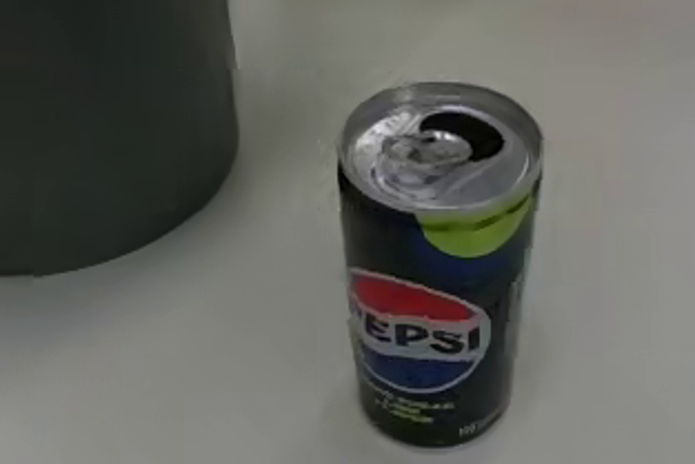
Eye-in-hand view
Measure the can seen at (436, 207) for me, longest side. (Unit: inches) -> 4.4 inches
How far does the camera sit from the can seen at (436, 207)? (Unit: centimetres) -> 20.5 centimetres
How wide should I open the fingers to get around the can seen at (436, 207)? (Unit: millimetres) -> 47 millimetres
